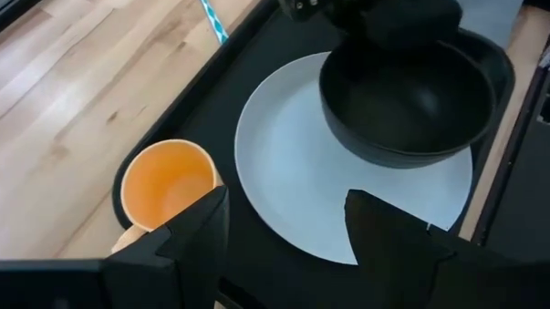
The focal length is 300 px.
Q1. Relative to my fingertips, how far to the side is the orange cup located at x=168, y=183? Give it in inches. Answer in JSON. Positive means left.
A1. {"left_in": 4.6}

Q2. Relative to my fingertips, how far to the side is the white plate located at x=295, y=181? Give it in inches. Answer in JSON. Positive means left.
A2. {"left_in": -1.2}

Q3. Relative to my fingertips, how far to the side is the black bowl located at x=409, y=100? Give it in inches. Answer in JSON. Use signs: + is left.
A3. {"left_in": -5.9}

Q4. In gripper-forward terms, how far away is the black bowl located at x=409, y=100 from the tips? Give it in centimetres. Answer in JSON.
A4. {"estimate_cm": 22.0}

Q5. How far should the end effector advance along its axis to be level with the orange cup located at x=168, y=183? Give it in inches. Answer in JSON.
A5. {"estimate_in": 8.2}

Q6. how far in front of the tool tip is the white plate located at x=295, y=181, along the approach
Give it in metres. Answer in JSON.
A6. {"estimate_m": 0.229}

